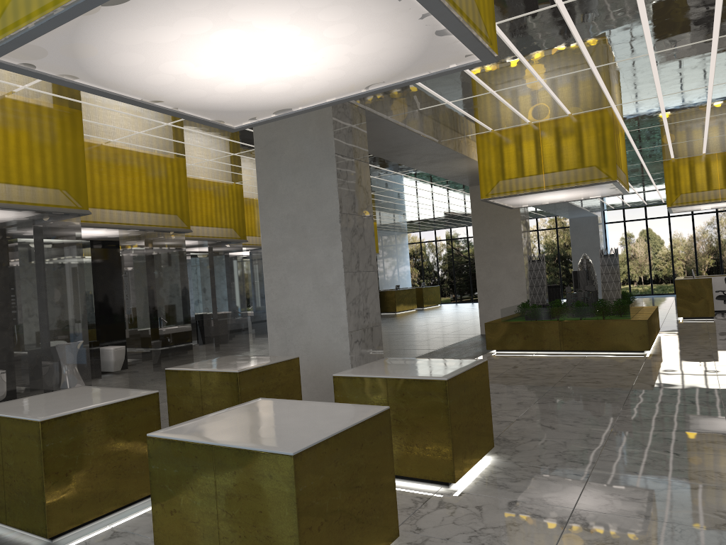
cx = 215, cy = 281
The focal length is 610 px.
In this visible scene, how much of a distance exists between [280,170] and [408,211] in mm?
25002

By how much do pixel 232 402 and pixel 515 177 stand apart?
11.7 meters

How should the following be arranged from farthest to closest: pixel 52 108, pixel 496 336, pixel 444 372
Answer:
pixel 496 336, pixel 52 108, pixel 444 372

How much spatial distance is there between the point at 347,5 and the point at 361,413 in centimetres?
304

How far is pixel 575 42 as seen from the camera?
1005cm

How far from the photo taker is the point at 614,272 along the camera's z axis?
16.8m

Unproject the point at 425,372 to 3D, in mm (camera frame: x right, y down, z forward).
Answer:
(2264, 988, 6563)

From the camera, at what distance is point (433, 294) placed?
44.6m

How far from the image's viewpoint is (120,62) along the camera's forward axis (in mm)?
5070

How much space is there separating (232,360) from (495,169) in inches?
424

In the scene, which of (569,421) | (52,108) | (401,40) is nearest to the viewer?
(401,40)

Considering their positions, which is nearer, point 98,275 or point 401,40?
point 401,40

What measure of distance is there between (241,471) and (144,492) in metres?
2.66

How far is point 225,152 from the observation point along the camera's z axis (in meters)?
16.3

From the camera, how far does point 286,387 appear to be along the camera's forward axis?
8.60 metres

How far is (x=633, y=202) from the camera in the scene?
37048mm

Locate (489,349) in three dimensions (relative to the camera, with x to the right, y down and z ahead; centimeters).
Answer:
(745, 185, 1649)

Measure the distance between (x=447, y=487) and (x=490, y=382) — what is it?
21.9 feet

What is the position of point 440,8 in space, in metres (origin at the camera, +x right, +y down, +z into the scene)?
(1.64, -1.98, 4.39)

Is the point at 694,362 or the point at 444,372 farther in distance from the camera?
the point at 694,362

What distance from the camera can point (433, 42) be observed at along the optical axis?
16.7 feet

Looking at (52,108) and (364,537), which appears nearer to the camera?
(364,537)

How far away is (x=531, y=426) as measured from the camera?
8.51 meters
